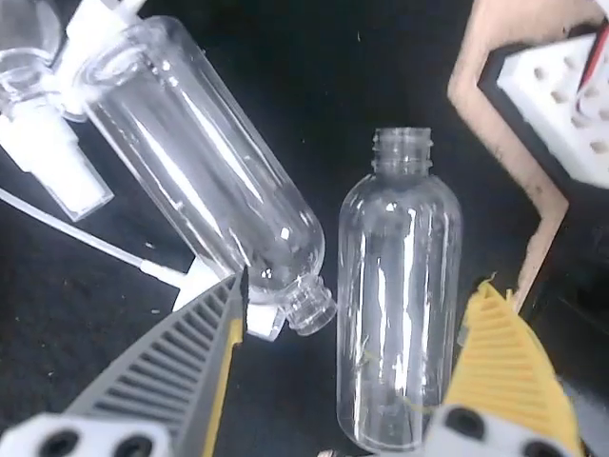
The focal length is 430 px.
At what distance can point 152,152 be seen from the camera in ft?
0.513

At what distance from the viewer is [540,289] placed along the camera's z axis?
0.200m

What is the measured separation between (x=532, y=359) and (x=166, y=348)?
0.266 feet

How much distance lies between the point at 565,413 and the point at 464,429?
2.2 centimetres

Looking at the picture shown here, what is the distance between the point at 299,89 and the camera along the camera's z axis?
0.174 m

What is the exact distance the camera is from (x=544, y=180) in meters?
0.176

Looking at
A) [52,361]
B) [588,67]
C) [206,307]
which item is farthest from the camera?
[52,361]

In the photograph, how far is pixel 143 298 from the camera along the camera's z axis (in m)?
0.192

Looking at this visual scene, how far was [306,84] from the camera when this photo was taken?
0.570 ft

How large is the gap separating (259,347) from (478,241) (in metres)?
0.105

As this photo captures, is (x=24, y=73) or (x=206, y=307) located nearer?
(x=206, y=307)

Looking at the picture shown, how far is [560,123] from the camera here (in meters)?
0.162

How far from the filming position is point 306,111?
17.5 cm

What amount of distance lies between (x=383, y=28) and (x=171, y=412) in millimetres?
152

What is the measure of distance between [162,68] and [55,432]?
12.1cm

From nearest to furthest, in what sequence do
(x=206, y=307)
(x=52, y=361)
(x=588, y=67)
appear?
(x=206, y=307), (x=588, y=67), (x=52, y=361)

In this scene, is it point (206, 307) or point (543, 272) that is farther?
point (543, 272)

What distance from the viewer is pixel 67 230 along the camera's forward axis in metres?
0.191

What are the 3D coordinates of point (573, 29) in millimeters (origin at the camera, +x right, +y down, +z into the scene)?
(108, -74, 166)

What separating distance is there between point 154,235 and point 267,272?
0.195ft

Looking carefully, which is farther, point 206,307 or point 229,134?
point 229,134

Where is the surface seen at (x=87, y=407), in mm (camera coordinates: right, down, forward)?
(-38, 33, 79)

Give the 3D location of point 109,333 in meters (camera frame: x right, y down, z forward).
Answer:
(-0.083, 0.050, 0.197)
